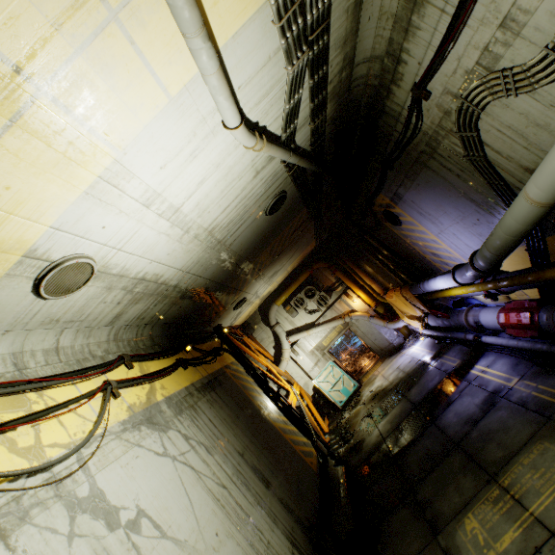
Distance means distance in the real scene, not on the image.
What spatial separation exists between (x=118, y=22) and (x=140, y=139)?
47.3 inches

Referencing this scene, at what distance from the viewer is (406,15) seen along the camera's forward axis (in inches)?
198

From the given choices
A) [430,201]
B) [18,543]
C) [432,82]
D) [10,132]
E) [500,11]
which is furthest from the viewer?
[430,201]

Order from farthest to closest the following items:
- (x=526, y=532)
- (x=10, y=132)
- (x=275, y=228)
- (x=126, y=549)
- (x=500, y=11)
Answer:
1. (x=275, y=228)
2. (x=526, y=532)
3. (x=500, y=11)
4. (x=126, y=549)
5. (x=10, y=132)

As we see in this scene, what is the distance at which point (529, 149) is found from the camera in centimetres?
541

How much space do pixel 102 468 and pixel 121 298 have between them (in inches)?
112

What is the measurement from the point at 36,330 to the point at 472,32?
26.0ft

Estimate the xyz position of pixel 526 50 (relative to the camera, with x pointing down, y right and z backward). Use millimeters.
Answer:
(-3098, 3379, -4233)

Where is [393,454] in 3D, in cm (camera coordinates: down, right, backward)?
(509, 333, -927)

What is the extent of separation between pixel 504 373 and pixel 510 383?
0.51 meters

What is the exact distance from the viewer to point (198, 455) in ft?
20.0

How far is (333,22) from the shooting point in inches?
185

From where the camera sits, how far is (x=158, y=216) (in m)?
4.91

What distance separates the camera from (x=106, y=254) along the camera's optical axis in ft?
15.2

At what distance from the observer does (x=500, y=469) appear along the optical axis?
5948mm

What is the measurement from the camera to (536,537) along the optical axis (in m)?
4.62

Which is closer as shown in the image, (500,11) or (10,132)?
(10,132)

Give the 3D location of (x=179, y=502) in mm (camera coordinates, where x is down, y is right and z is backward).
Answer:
(3485, -1532, -4863)

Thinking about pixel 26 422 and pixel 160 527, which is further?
pixel 160 527

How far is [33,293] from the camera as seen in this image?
4.05 m

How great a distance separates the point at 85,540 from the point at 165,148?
4.69m

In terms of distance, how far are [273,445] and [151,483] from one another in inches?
196

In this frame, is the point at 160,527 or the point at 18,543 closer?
the point at 18,543
